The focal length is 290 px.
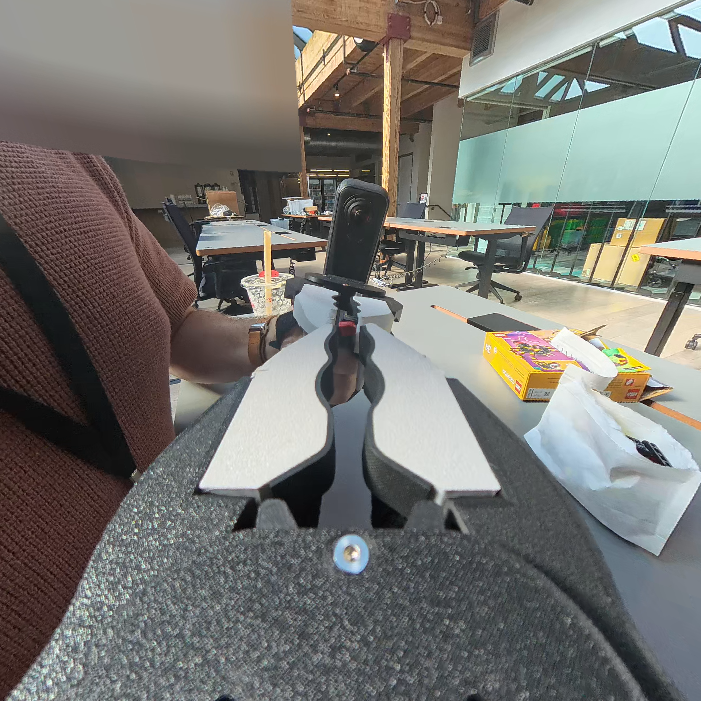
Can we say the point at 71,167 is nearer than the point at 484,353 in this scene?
Yes

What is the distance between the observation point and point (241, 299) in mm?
2448

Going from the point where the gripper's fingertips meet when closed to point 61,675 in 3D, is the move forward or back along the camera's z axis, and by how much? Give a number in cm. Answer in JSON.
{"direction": "back", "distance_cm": 10.3}

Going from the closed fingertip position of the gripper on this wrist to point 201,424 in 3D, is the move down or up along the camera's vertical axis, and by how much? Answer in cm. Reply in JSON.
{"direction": "down", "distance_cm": 2.9}

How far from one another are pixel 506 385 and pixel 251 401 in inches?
17.46

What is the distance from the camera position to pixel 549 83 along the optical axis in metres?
3.505

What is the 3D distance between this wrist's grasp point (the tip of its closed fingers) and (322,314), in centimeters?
2.5

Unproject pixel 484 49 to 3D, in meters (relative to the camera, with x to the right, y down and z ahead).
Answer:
(1.851, -4.147, 4.057)

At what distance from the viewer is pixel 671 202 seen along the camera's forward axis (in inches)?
110.50

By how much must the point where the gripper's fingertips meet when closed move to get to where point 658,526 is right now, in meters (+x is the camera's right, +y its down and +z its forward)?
(0.232, 0.143, 0.078)

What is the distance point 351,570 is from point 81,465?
0.723 ft

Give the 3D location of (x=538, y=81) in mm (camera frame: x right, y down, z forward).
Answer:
(2297, -3293, 3597)

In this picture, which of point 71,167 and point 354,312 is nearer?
point 354,312

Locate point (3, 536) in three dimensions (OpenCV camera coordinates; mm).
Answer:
(-169, 90, 143)

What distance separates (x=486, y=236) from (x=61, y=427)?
270.4 centimetres

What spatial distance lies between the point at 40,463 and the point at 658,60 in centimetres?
473.5

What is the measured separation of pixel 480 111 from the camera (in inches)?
173.19

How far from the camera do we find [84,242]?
0.659 feet

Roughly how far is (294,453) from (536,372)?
0.403m

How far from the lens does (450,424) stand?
0.079m

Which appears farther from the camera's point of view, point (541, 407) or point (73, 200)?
point (541, 407)

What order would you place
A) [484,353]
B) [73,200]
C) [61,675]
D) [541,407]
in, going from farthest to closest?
[484,353], [541,407], [73,200], [61,675]

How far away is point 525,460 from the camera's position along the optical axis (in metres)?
0.070

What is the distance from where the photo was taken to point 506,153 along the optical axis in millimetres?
4167

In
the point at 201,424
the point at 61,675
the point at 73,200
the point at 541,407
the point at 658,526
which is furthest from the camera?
the point at 541,407

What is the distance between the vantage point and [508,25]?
3743 millimetres

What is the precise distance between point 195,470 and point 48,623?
0.646ft
